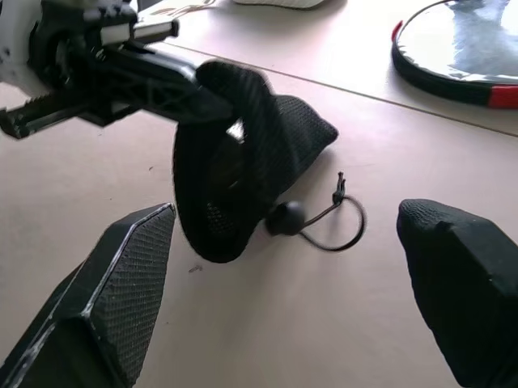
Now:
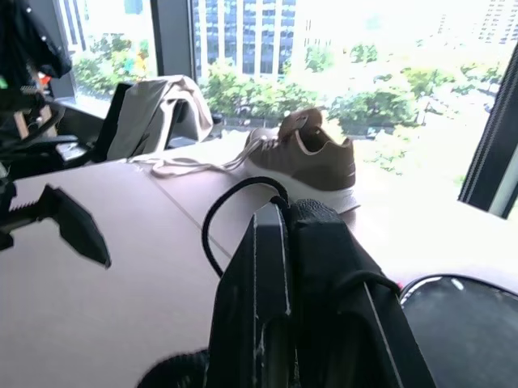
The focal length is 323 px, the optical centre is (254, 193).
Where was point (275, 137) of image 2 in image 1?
out of view
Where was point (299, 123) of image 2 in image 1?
out of view
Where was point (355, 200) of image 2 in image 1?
out of view
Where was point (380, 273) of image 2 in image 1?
on the gripper
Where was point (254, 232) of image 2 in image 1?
on the gripper
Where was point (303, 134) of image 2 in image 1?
out of view
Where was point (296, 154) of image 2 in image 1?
out of view
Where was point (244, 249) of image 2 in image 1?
on the gripper
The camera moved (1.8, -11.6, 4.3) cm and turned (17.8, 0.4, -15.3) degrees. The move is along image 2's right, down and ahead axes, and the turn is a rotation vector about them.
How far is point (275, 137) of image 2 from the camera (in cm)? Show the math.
In image 1: out of view, so can't triangulate
Depth ≈ 49.6 cm
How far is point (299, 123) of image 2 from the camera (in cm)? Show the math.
In image 1: out of view, so can't triangulate
Depth ≈ 46.2 cm
